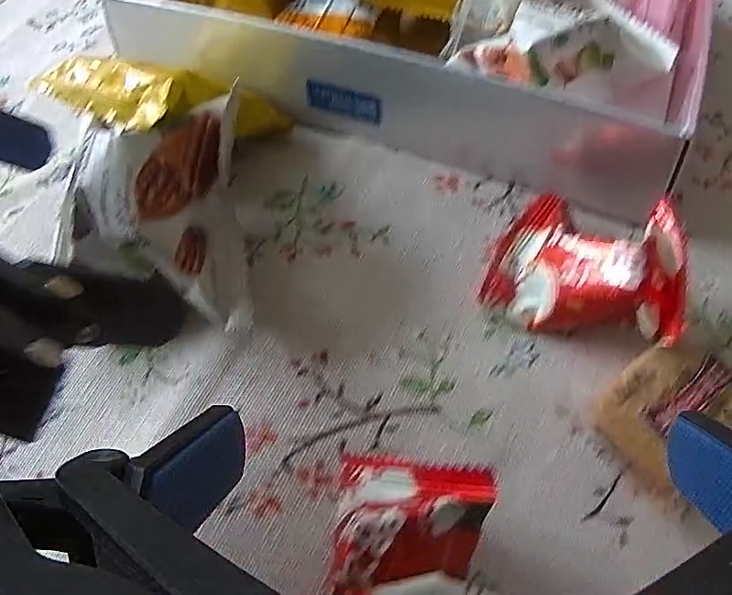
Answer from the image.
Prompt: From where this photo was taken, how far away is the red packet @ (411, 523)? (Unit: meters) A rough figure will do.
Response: Approx. 0.15 metres

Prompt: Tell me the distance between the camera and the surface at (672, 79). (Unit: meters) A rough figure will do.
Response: Approx. 0.25 metres

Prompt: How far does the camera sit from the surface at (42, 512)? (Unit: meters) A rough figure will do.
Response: Approx. 0.08 metres

